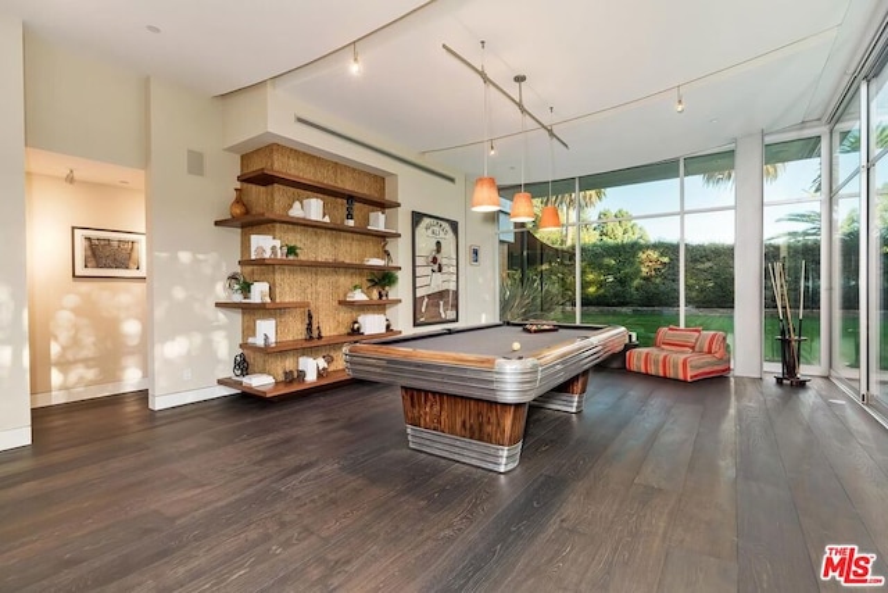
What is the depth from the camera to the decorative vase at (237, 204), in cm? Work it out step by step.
Edges: (234, 188), (242, 216)
Physical size parallel to the image plane ≈ 34.2 cm
Apparent size = sqrt((242 - 234)^2 + (216 - 188)^2) = 29 px
Focal length ≈ 420 px
Distance = focal length * physical size / apparent size = 420 * 34.2 / 29 = 495.3 cm
